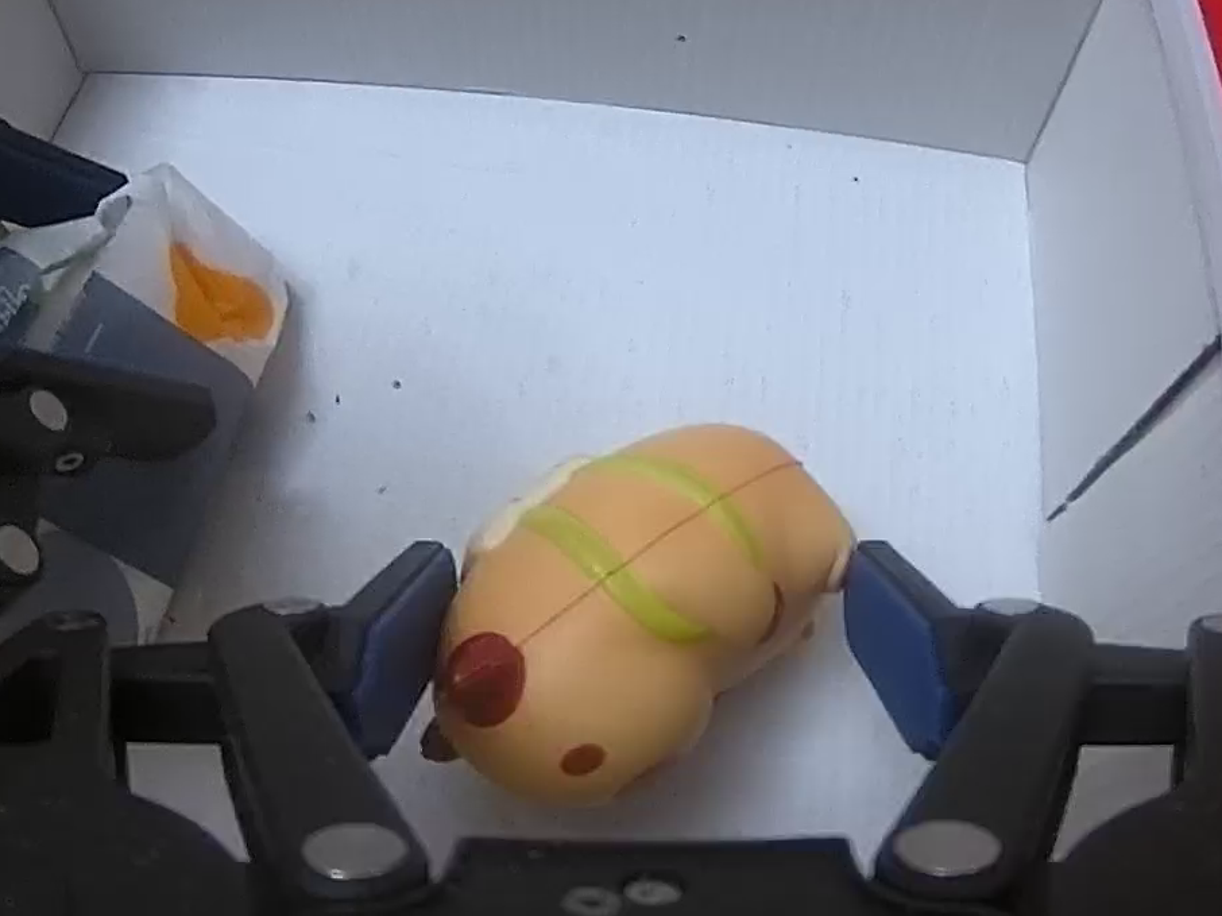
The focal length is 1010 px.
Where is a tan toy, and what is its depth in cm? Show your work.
Position in the image: (673, 564)
Edges: (515, 503), (710, 714)
Size in pixels = √((710 - 515)² + (714 - 503)²) = 287 px
Actual size ≈ 4.0 cm
Distance from the camera = focal length × actual size / size in pixels = 1010 × 4.0 / 287 = 14.1 cm
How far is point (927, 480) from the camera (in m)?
0.206
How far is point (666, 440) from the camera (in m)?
0.148
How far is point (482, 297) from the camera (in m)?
0.226
